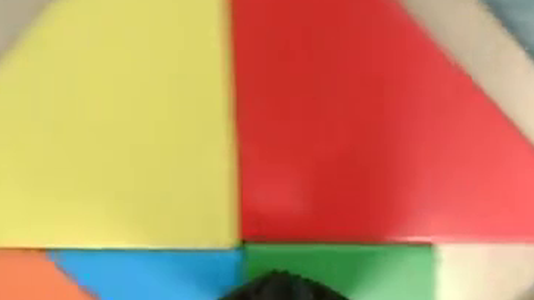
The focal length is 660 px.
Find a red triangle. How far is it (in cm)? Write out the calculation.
Position in the image: (369, 138)
Edges: (241, 196), (421, 29)
Apparent size = √((421 − 241)² + (196 − 29)²) = 246 px
True size ≈ 4.2 cm
Distance = focal length × true size ÷ apparent size = 660 × 4.2 ÷ 246 = 11.3 cm
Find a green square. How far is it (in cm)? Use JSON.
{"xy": [387, 278], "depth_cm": 12.0}
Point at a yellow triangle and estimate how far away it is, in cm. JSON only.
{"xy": [96, 137], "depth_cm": 11.2}
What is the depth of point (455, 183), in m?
0.115
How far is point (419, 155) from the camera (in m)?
0.114
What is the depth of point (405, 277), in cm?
12.0
